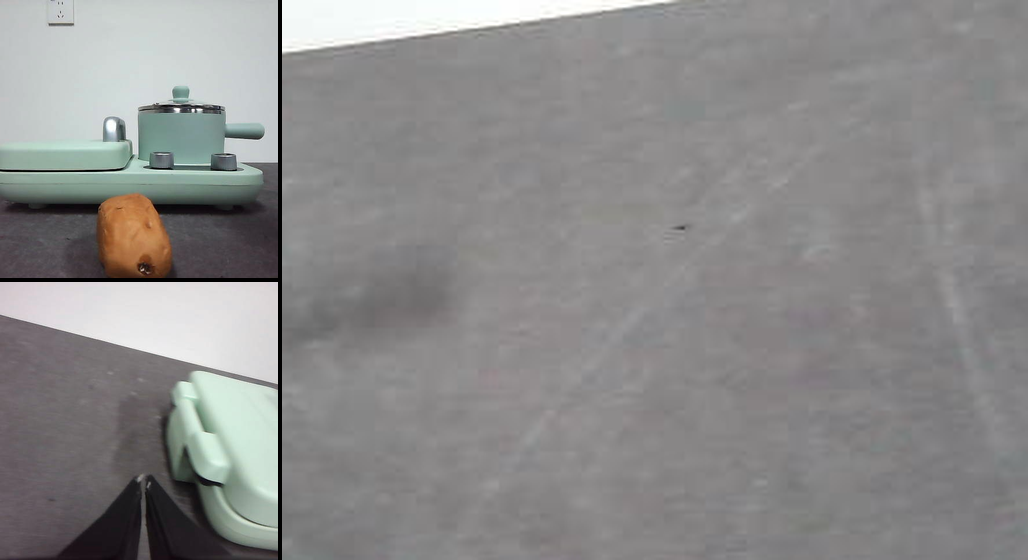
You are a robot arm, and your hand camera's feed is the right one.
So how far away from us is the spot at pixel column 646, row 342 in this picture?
~15.3 in
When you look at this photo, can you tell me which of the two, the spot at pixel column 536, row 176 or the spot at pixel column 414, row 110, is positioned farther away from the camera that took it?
the spot at pixel column 414, row 110
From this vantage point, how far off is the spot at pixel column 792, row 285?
~16.3 in
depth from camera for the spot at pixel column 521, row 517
~12.4 in
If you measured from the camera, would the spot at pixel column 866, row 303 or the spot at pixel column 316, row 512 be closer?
the spot at pixel column 316, row 512
